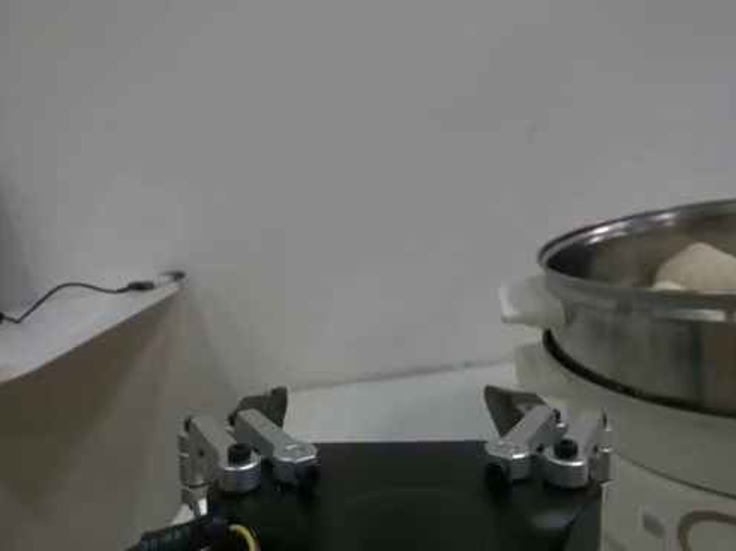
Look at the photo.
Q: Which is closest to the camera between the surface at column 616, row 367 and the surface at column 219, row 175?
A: surface at column 616, row 367
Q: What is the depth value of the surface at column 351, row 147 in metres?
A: 0.685
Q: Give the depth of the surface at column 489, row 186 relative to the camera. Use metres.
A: 0.683
